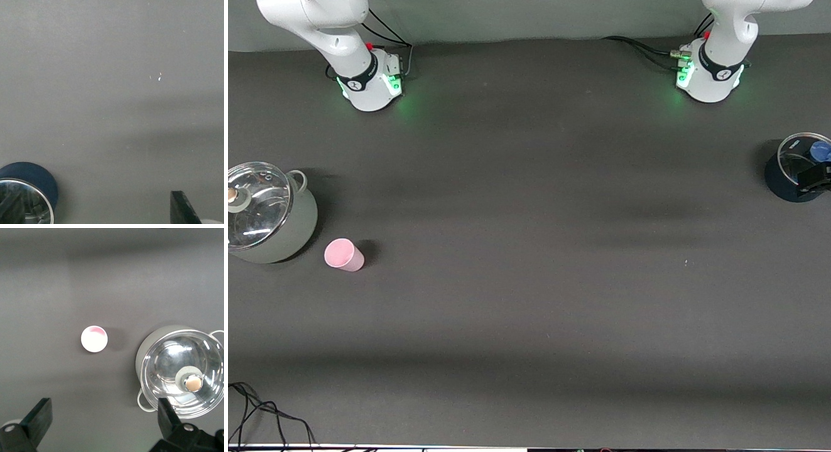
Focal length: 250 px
Q1. Estimate how far point (191,182) lies from the dark blue pot at pixel (30,175) in the physical scene.
A1. 366 mm.

Q2. Give me the range from the camera to point (208,157).
A2. 572 mm.

Q3. How far is point (45,30) to point (126,64)?
A3. 171 mm.

Q4. Point (191,182) and point (45,30): which one is nearer to the camera?
A4. Point (45,30).

Q5. Point (77,5) is it farther from camera than point (126,211)? Write 1 for yes and 0 for no.
A5. 0

Q6. In three-dimensional space, how far apart are point (208,157) and point (217,61)?
A6. 216 mm.

Q7. From where this photo was taken, how far away is the dark blue pot at pixel (30,175)?
A7. 536 mm.

Q8. Estimate the camera's range to point (126,64).
A8. 515 mm.

